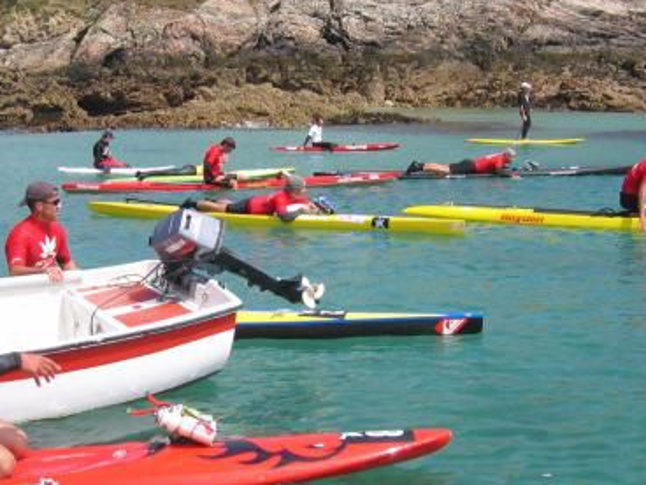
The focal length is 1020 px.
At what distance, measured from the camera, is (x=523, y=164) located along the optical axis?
2761cm

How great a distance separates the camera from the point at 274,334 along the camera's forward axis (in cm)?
1098

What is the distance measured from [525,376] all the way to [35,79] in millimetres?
52068

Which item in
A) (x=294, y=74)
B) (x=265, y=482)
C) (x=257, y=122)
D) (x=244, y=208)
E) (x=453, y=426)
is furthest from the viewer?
(x=294, y=74)

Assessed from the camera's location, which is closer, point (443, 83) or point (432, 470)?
point (432, 470)

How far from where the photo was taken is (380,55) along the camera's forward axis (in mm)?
62805

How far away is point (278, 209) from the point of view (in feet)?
59.2

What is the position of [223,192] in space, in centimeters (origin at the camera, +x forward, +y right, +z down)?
(2360, -230, -116)

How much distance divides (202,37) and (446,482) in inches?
2384

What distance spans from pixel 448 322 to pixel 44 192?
14.4 feet

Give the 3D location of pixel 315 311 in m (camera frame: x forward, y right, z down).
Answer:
(11.14, -0.09, 0.76)

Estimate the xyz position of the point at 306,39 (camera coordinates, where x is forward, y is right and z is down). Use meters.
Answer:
(64.22, -1.05, -12.71)

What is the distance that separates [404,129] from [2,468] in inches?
1524

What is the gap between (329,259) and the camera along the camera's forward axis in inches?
612

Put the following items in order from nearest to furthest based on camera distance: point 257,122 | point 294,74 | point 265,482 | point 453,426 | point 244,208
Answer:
1. point 265,482
2. point 453,426
3. point 244,208
4. point 257,122
5. point 294,74

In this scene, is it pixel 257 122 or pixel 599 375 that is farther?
pixel 257 122

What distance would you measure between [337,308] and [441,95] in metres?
46.5

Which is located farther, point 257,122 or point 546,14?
point 546,14

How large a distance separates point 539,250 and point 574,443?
335 inches

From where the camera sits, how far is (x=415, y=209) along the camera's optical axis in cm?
1906

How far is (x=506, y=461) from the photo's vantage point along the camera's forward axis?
745 cm

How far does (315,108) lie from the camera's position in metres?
49.9

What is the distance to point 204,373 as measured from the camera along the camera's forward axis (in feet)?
30.2
